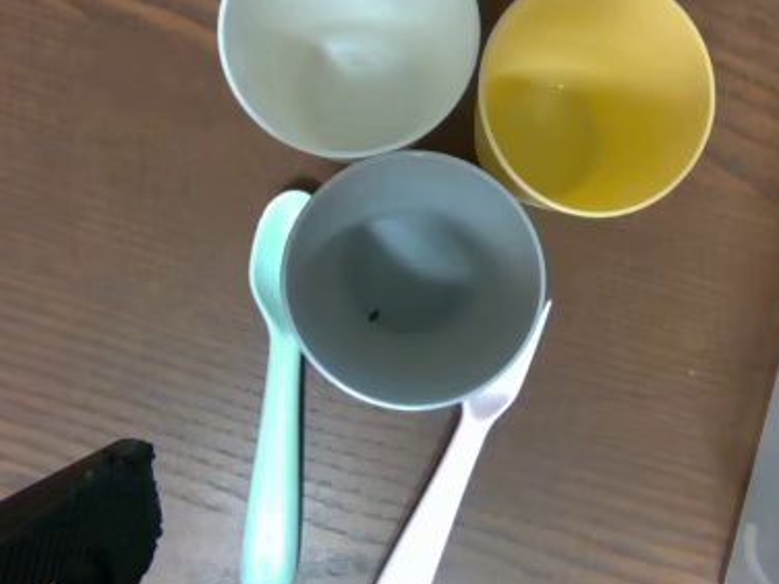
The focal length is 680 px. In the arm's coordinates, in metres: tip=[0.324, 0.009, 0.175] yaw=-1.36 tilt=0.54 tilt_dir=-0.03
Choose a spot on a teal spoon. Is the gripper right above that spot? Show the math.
Teal spoon: pixel (268, 562)
Spot straight below the gripper: (411, 367)
Error right in the image ≈ -0.052 m
Error up in the image ≈ -0.083 m
Image right, in the arm's axes = (cos(yaw), sin(yaw)) = (cos(-1.36), sin(-1.36)) = (0.209, -0.978)
Image up, in the arm's axes = (-sin(yaw), cos(yaw)) = (0.978, 0.209)
Move = error right · image right + error up · image up = -0.052 · (0.209, -0.978) + (-0.083) · (0.978, 0.209) = (-0.092, 0.034) m
Target = tip + move = (0.324, 0.009) + (-0.092, 0.034) = (0.232, 0.043) m
Length of the move = √((-0.092)² + 0.034²) = 0.098 m
Lined up (within 0.02 m)? 0.098 ≥ 0.02, so no
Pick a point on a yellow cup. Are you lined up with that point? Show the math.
Yellow cup: pixel (595, 77)
Spot straight below the gripper: (411, 367)
Error right in the image ≈ 0.076 m
Error up in the image ≈ 0.113 m
Image right, in the arm's axes = (cos(yaw), sin(yaw)) = (cos(-1.36), sin(-1.36)) = (0.209, -0.978)
Image up, in the arm's axes = (-sin(yaw), cos(yaw)) = (0.978, 0.209)
Move = error right · image right + error up · image up = 0.076 · (0.209, -0.978) + 0.113 · (0.978, 0.209) = (0.126, -0.051) m
Target = tip + move = (0.324, 0.009) + (0.126, -0.051) = (0.450, -0.042) m
Length of the move = √(0.126² + (-0.051)²) = 0.136 m
Lined up (within 0.02 m)? 0.136 ≥ 0.02, so no
